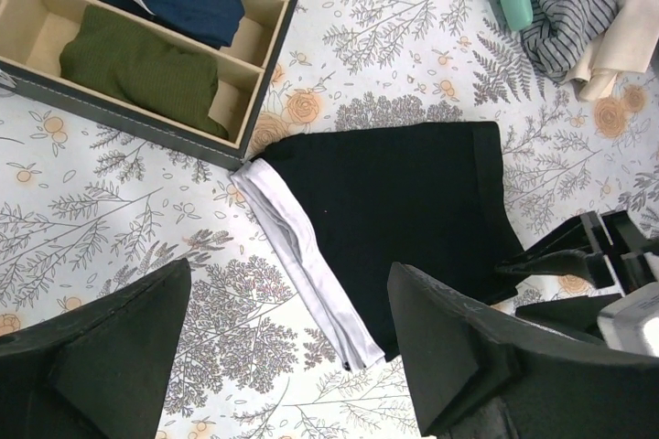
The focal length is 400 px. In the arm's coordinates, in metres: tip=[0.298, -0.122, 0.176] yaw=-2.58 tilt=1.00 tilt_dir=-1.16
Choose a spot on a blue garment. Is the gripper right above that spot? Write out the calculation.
Blue garment: at (204, 18)
Where the gripper would land: (241, 270)
Offset right in the image: about -0.034 m
Offset up in the image: about 0.171 m
Image right, in the arm's axes = (cos(yaw), sin(yaw)) = (cos(-2.58), sin(-2.58)) = (-0.846, -0.533)
Image up, in the arm's axes = (-sin(yaw), cos(yaw)) = (0.533, -0.846)
Move = offset right * image right + offset up * image up = -0.034 * (-0.846, -0.533) + 0.171 * (0.533, -0.846) = (0.120, -0.127) m
Target = tip + move = (0.298, -0.122) + (0.120, -0.127) = (0.418, -0.249) m
Length of the move = sqrt(0.120^2 + (-0.127)^2) = 0.175 m
Lined up (within 0.02 m)? 0.175 >= 0.02, so no
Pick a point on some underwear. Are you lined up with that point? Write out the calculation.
Underwear: at (368, 198)
Where the gripper would land: (241, 270)
Offset right in the image: about 0.103 m
Offset up in the image: about 0.060 m
Image right, in the arm's axes = (cos(yaw), sin(yaw)) = (cos(-2.58), sin(-2.58)) = (-0.846, -0.533)
Image up, in the arm's axes = (-sin(yaw), cos(yaw)) = (0.533, -0.846)
Move = offset right * image right + offset up * image up = 0.103 * (-0.846, -0.533) + 0.060 * (0.533, -0.846) = (-0.055, -0.106) m
Target = tip + move = (0.298, -0.122) + (-0.055, -0.106) = (0.243, -0.228) m
Length of the move = sqrt((-0.055)^2 + (-0.106)^2) = 0.119 m
Lined up (within 0.02 m)? 0.119 >= 0.02, so no
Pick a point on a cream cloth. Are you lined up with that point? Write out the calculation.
Cream cloth: at (619, 52)
Where the gripper would land: (241, 270)
Offset right in the image: about 0.333 m
Offset up in the image: about 0.199 m
Image right, in the arm's axes = (cos(yaw), sin(yaw)) = (cos(-2.58), sin(-2.58)) = (-0.846, -0.533)
Image up, in the arm's axes = (-sin(yaw), cos(yaw)) = (0.533, -0.846)
Move = offset right * image right + offset up * image up = 0.333 * (-0.846, -0.533) + 0.199 * (0.533, -0.846) = (-0.176, -0.346) m
Target = tip + move = (0.298, -0.122) + (-0.176, -0.346) = (0.122, -0.468) m
Length of the move = sqrt((-0.176)^2 + (-0.346)^2) = 0.388 m
Lined up (within 0.02 m)? 0.388 >= 0.02, so no
